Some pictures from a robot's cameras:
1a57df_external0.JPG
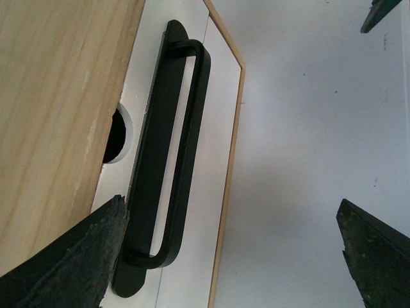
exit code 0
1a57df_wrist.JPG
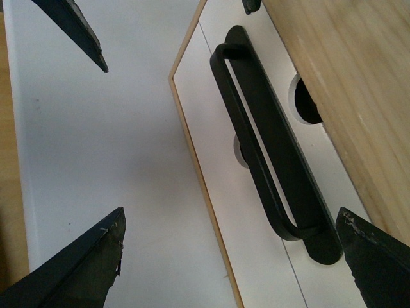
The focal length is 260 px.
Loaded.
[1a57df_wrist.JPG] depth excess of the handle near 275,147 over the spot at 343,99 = 3.3 centimeters
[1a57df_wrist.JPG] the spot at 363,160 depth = 15.0 centimeters
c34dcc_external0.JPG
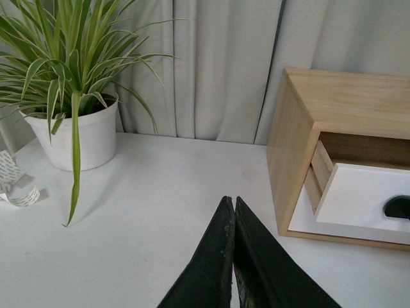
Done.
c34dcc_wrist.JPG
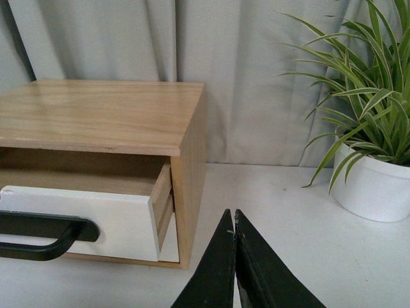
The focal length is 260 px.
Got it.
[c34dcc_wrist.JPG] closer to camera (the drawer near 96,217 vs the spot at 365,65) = the drawer near 96,217
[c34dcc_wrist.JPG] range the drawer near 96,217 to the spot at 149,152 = 8.5 centimeters
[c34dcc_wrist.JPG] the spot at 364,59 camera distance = 46.2 centimeters
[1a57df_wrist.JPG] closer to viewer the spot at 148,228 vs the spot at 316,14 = the spot at 316,14
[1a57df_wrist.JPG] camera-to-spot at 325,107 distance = 16.6 centimeters
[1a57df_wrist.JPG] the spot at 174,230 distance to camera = 30.5 centimeters
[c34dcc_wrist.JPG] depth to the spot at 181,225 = 33.5 centimeters
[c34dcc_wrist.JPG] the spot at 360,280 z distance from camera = 38.1 centimeters
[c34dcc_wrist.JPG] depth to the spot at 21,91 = 47.3 centimeters
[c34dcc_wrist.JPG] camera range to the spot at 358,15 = 43.1 centimeters
